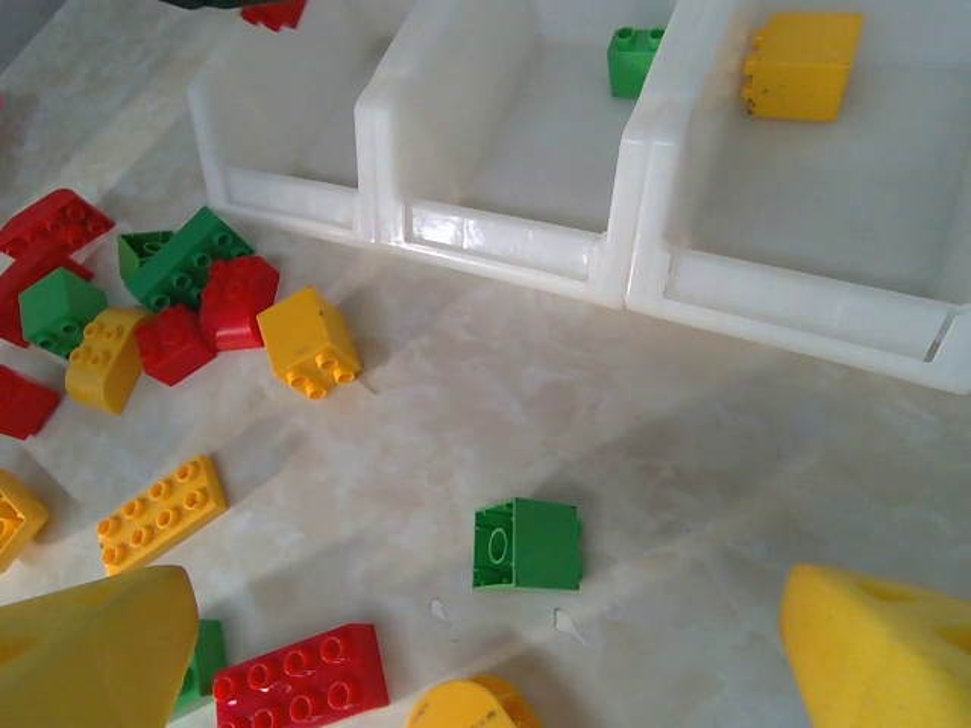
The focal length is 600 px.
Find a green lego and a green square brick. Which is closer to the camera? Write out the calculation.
Green lego: pixel (527, 539), depth ~ 21.5 cm
Green square brick: pixel (207, 663), depth ~ 24.8 cm
Comparison: 21.5 < 24.8
Closer: green lego
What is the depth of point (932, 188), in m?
0.251
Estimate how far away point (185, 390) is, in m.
0.328
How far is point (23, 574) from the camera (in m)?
0.309
